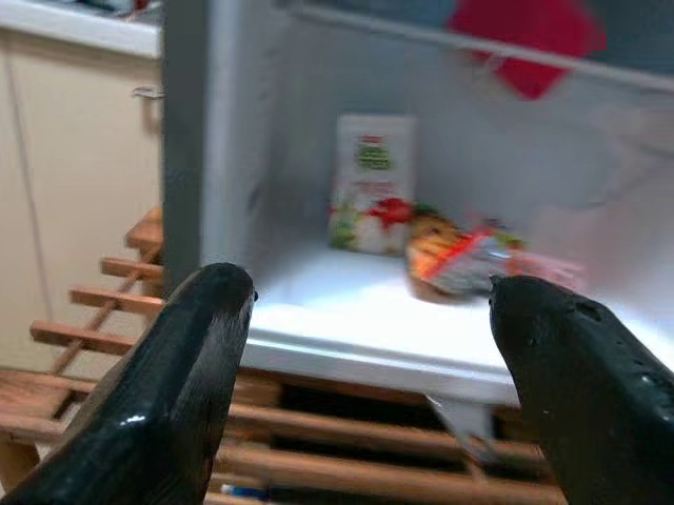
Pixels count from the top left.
What's the end-to-end length of the white carton (m)? Reply in plain English. 0.115 m or so.
Judging by the image, how wide do you think the white carton is (m)? Reply in plain English. 0.067 m or so.
Please report the distance between the lens and the white carton. Give it in m. Reply in plain English. The depth is 0.358 m.
